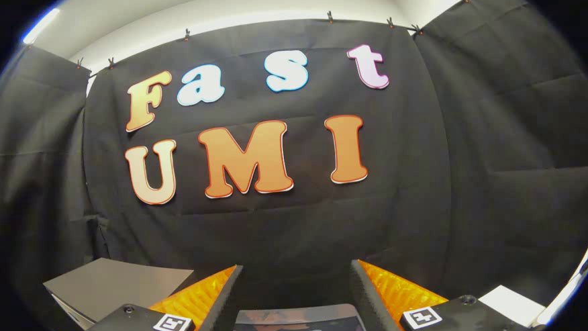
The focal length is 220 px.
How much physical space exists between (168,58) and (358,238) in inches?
57.53

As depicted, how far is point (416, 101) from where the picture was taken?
936mm

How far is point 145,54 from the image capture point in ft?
3.14

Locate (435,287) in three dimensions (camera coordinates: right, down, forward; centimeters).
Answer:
(81.7, 77.8, 87.4)

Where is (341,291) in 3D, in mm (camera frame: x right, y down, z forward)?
(227, 669, 854)

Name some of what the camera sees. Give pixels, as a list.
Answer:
- grey flat panel [119, 285]

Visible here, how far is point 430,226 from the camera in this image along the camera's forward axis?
892 mm

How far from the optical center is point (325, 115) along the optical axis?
36.34 inches

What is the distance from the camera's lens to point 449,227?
896 mm

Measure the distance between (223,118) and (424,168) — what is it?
0.96m

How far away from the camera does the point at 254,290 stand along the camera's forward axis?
0.85 meters

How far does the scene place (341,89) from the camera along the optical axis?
0.94m

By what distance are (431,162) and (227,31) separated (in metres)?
1.33

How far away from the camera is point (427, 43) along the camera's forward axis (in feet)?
2.99

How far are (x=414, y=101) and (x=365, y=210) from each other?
0.66 metres
